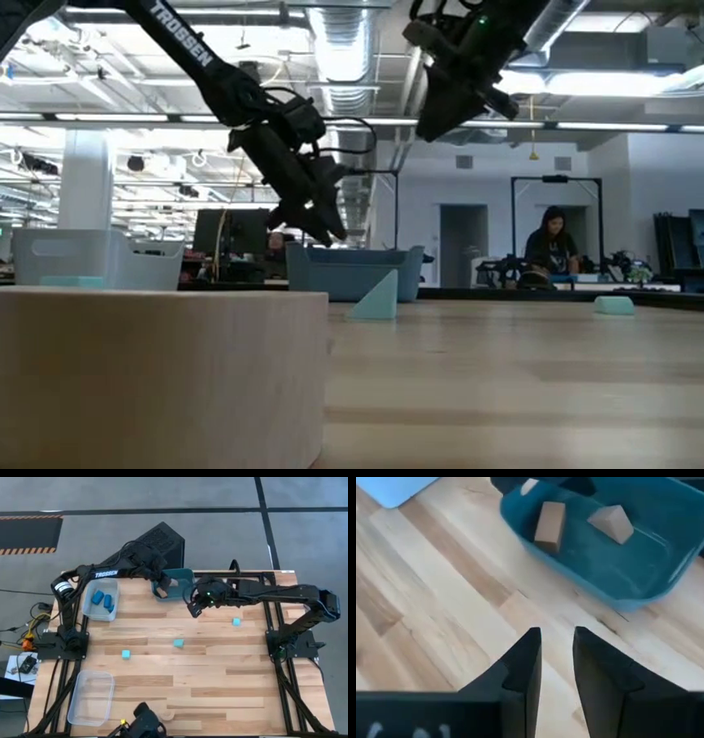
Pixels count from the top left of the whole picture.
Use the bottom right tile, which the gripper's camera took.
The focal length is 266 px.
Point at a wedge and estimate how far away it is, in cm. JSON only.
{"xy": [611, 522], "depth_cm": 33.8}
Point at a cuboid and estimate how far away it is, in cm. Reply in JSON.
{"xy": [552, 524], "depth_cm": 33.8}
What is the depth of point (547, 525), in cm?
33.9
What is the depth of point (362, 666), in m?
0.332
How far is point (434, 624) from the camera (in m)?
0.343
